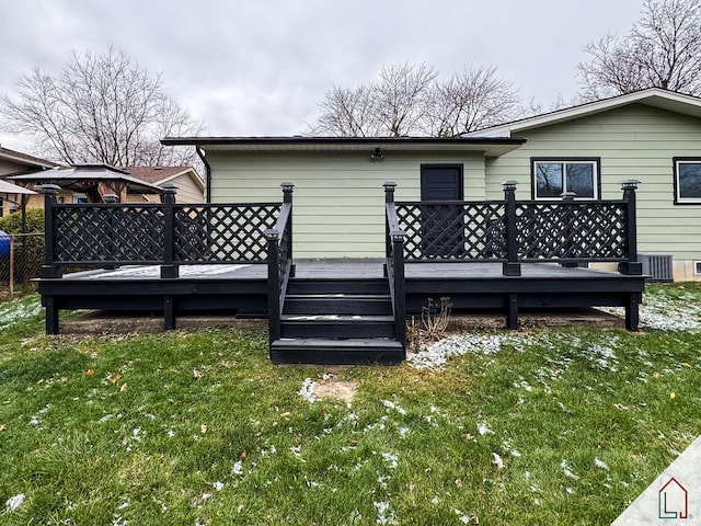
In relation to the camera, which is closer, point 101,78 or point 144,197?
point 144,197

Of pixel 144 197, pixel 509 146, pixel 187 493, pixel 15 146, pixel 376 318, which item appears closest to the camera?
pixel 187 493

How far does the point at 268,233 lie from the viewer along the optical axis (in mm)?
3744

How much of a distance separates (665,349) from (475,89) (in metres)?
20.3

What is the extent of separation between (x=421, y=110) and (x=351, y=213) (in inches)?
641

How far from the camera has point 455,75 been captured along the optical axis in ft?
69.0

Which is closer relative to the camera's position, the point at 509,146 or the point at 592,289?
the point at 592,289

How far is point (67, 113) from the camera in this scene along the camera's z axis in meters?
21.0

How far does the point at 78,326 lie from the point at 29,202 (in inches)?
613

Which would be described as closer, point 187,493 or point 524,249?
point 187,493

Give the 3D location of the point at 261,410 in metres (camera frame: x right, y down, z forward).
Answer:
(-0.69, 1.14, 2.82)

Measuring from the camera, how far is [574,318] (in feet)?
15.4

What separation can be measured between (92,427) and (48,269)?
9.30 ft

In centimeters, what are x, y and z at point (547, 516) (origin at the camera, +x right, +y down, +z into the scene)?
(97, 126, 181)

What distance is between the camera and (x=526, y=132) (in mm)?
8172

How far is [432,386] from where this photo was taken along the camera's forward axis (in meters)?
3.18

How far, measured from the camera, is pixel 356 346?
3.62 m

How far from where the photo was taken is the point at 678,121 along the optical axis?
8180 millimetres

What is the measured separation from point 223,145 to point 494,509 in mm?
7180

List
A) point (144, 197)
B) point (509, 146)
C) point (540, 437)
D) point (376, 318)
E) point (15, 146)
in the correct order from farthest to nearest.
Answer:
point (15, 146)
point (144, 197)
point (509, 146)
point (376, 318)
point (540, 437)

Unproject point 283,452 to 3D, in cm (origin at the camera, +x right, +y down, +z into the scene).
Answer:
(-43, 120, 233)

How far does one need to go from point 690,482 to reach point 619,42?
21452 mm

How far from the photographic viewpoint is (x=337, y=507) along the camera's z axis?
187 centimetres
